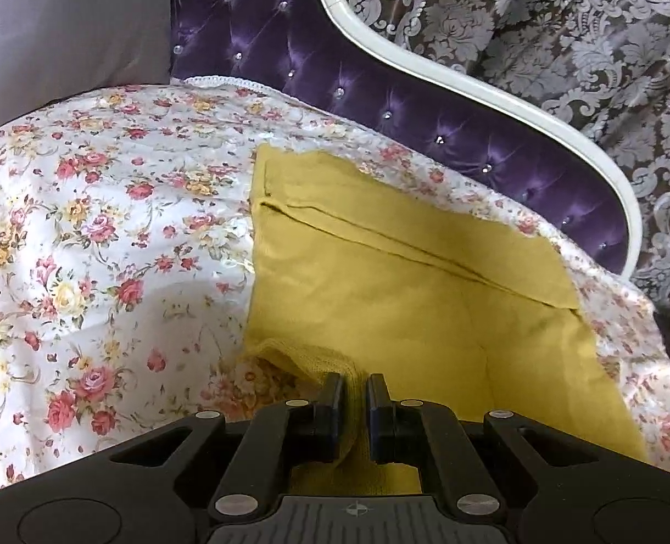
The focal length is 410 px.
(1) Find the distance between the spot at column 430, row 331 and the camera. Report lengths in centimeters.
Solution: 32.9 cm.
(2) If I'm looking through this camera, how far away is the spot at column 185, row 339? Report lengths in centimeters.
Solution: Somewhere near 24.3 cm.
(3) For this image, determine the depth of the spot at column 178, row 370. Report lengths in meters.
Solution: Close to 0.227 m.
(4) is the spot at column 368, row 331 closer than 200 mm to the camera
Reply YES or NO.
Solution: NO
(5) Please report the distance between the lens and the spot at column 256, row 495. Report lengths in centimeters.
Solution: 6.2 cm from the camera.
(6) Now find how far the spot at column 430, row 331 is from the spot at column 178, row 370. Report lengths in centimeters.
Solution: Around 20.0 cm.
